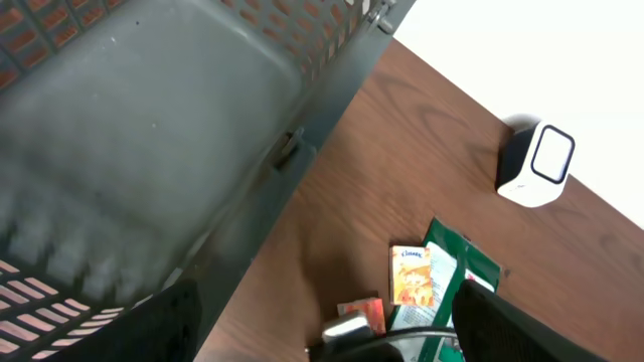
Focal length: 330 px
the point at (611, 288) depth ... 0.59 m
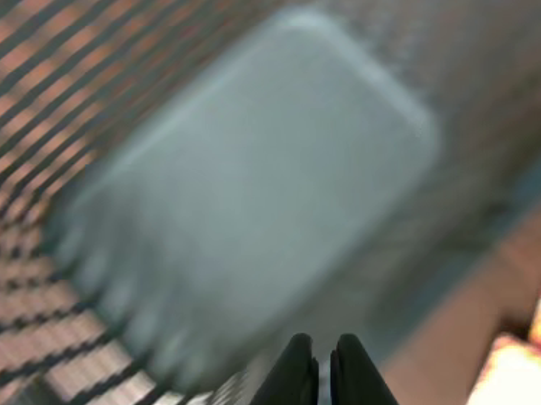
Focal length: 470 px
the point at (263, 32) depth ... 0.47 m
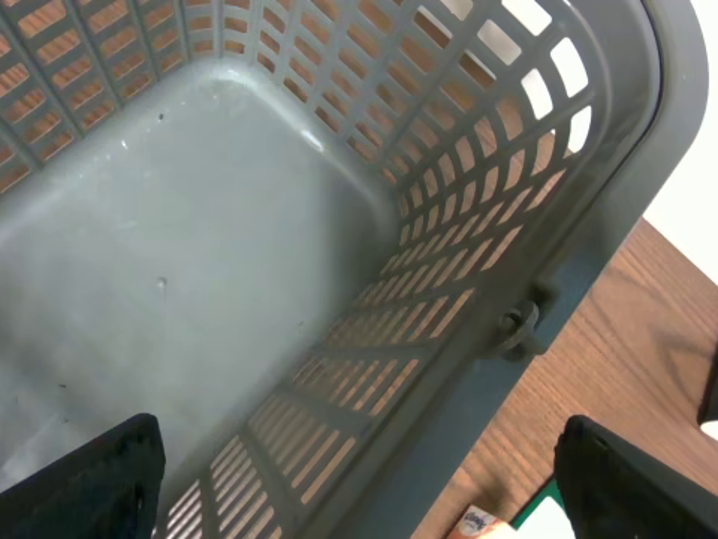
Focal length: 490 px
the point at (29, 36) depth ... 0.26 m
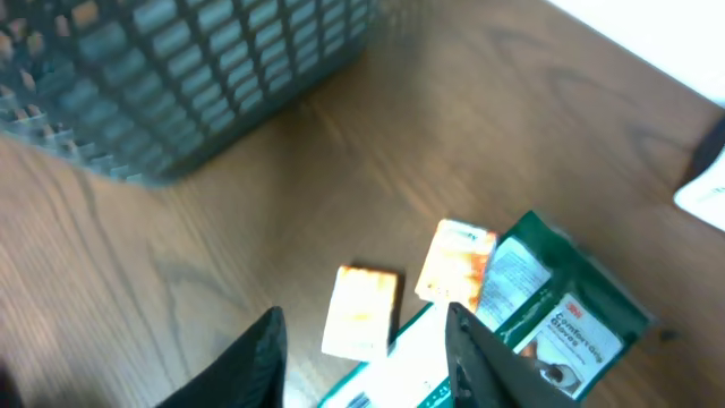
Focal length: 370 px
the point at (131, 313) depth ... 0.35 m
